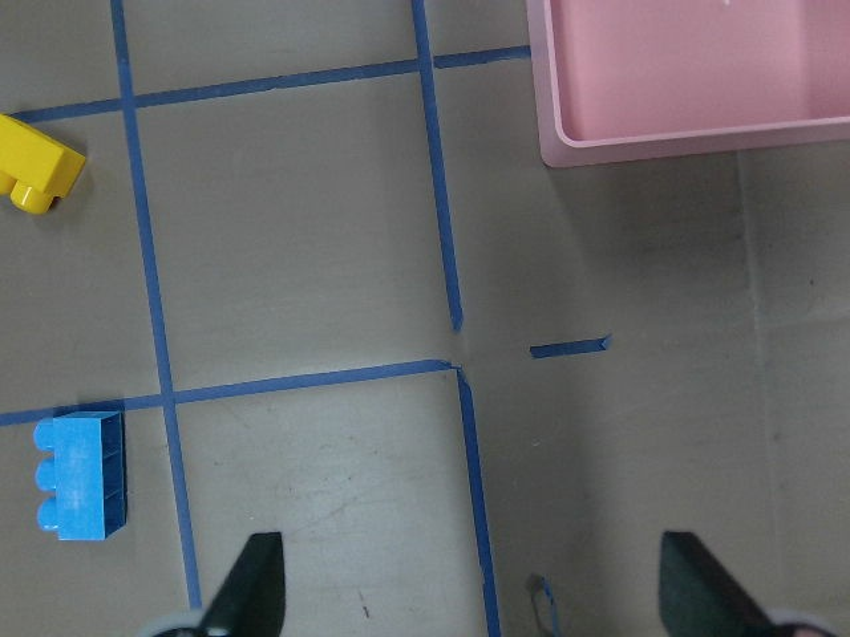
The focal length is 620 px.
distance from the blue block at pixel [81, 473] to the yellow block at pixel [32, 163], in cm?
23.9 centimeters
